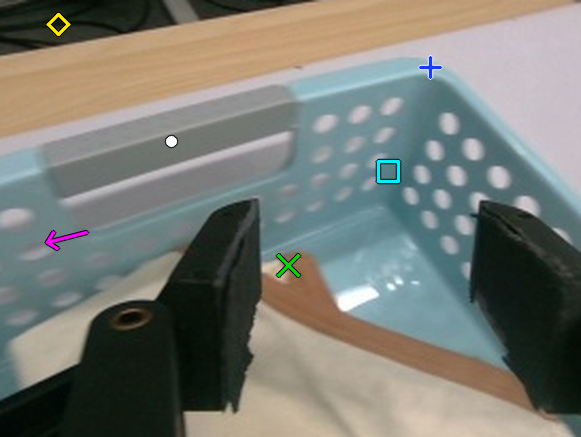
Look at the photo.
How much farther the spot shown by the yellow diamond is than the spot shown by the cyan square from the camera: 45.4 in.
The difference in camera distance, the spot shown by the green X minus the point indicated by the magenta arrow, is 2.5 in.
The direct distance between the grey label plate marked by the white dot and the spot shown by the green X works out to 3.5 in.
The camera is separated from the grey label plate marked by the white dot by 5.8 in.
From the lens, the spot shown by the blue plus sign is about 6.9 in away.
